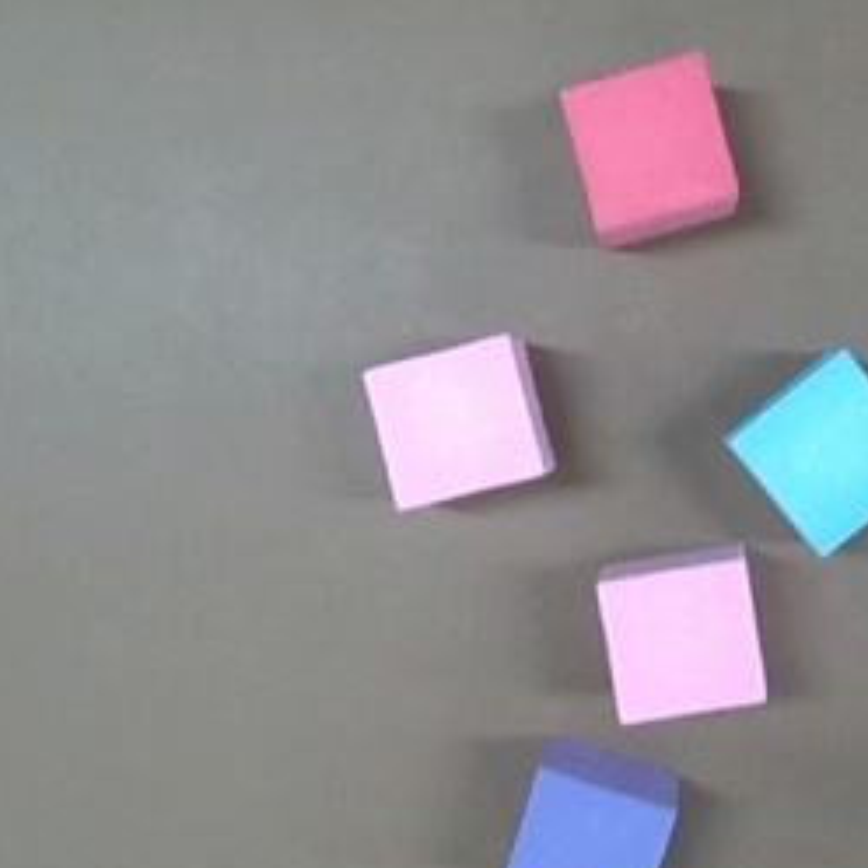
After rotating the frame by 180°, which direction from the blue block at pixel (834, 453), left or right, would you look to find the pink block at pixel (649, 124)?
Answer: right
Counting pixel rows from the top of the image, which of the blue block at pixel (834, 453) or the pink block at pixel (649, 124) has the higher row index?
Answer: the blue block
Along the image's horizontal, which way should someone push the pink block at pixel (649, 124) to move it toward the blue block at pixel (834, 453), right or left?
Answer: right
